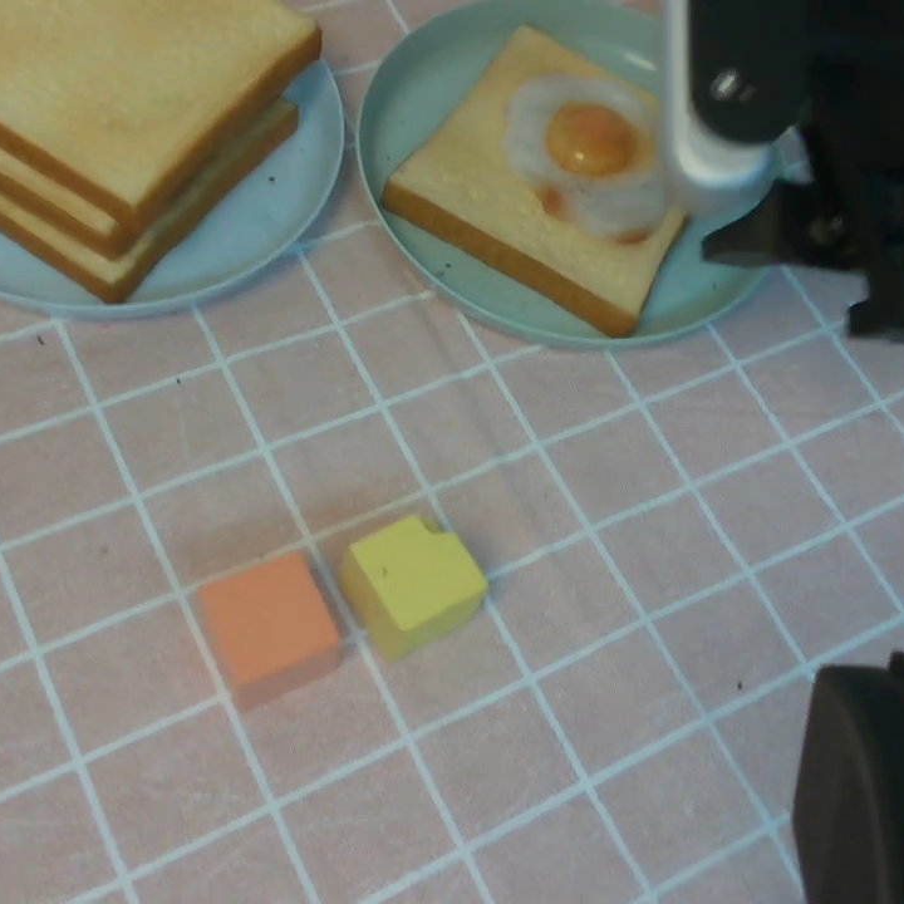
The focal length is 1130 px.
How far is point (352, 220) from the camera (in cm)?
50.1
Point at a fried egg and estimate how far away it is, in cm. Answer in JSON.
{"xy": [580, 127], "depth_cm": 49.1}
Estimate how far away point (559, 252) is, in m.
0.467
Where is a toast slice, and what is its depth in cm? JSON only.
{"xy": [112, 278], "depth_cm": 42.9}
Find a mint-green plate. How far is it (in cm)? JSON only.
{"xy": [430, 70], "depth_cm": 52.9}
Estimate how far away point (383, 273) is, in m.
0.492
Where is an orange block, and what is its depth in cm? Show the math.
Position in the image: (263, 607)
Opposite edges: (245, 571), (295, 687)
Size in pixels = √((295 - 245)² + (687 - 571)²) = 126 px
Physical size ≈ 4.2 cm
Distance from the camera = focal length · physical size / size in pixels = 1130 · 4.2 / 126 = 37.7 cm
